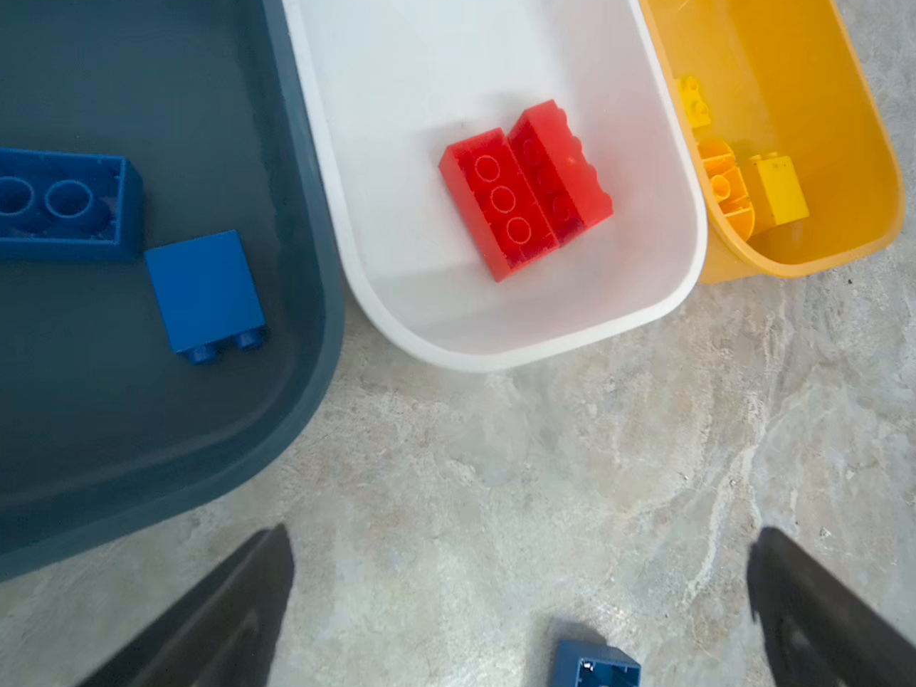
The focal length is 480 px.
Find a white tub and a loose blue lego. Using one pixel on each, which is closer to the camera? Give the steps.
White tub: at (512, 344), depth: about 17.7 cm
Loose blue lego: at (594, 666), depth: about 20.6 cm
Compare the depths: 17.7 < 20.6
Answer: white tub
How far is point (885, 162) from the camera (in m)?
0.294
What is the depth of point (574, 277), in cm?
26.3
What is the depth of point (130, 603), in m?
0.168
